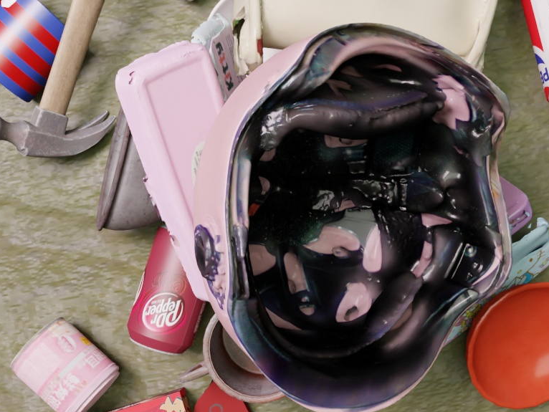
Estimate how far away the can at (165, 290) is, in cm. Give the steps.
Opposite edges: (167, 230), (132, 341)
Real size ≈ 10.7 cm
Size in the image = √((167 − 132)² + (341 − 230)²) = 116 px
Focal length ≈ 660 px
Depth = focal length × real size ÷ size in the image = 660 × 10.7 ÷ 116 = 60.9 cm
